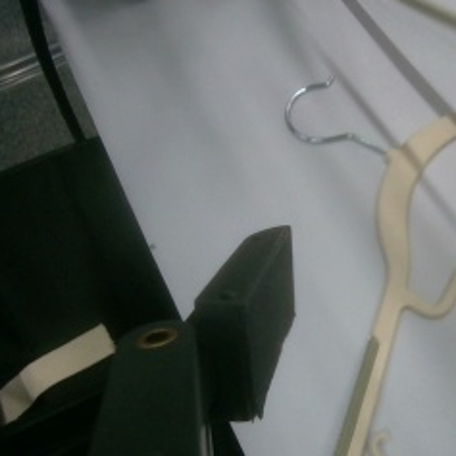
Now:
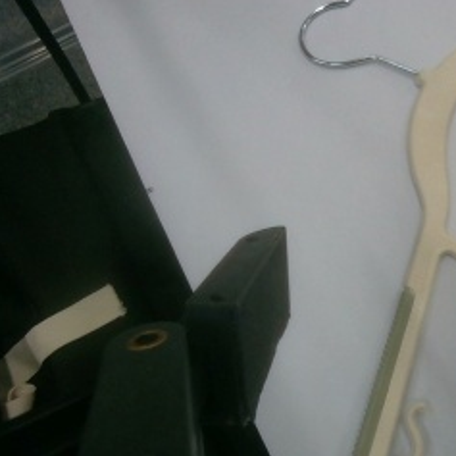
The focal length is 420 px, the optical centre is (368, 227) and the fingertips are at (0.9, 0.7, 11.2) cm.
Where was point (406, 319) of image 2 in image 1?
[372, 363]
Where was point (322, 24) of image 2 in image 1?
[304, 103]
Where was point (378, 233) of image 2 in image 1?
[349, 290]
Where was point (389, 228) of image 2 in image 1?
[359, 285]
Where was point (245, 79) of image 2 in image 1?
[236, 149]
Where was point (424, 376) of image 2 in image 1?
[386, 410]
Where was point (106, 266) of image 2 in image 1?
[99, 308]
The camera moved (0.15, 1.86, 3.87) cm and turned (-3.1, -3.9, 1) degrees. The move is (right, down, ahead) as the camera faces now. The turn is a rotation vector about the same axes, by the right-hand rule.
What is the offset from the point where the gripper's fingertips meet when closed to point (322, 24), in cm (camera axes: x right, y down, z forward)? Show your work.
Same point in image 1: (304, 103)
Lens distortion: small
Corrected for the turn = (304, 103) rotated by (3.1, 3.9, -1) degrees = (330, 80)
Shift in y = 80 - 24 = 56 px
Pixels from centre = 80 - 227 = -147 px
Depth = (focal length · move down - pixels from centre · move ahead) / shift = (420 · 1.86 - (-147) · 3.87) / 56 = (781.2 - (-568.89)) / 56 = 1350.09 / 56 = 24.1 cm
Right of the camera = (x - centre x) · depth / focal length = (322 - 368) · 24.1 / 420 = -2.6 cm
Down from the camera = (y - centre y) · depth / focal length = (24 - 227) · 24.1 / 420 = -11.6 cm
From the fingertips = (right, down, depth) - fingertips = (-2.6, -11.6, 24.1) - (0.9, 0.7, 11.2) = (-3.5, -12.3, 12.9) cm
Would the fingertips close on that exact spot? no
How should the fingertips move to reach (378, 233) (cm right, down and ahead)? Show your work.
Same point in image 1: (349, 290)
Lens distortion: small
Corrected for the turn = (349, 290) rotated by (3.1, 3.9, -1) degrees = (379, 267)
Shift in y = 267 - 233 = 34 px
Pixels from centre = 267 - 227 = 40 px
Depth = (focal length · move down - pixels from centre · move ahead) / shift = (420 · 1.86 - 40 · 3.87) / 34 = (781.2 - 154.8) / 34 = 626.4 / 34 = 18.4 cm
Right of the camera = (x - centre x) · depth / focal length = (378 - 368) · 18.4 / 420 = 0.4 cm
Down from the camera = (y - centre y) · depth / focal length = (233 - 227) · 18.4 / 420 = 0.3 cm
From the fingertips = (right, down, depth) - fingertips = (0.4, 0.3, 18.4) - (0.9, 0.7, 11.2) = (-0.5, -0.4, 7.2) cm
Would the fingertips close on that exact spot? no
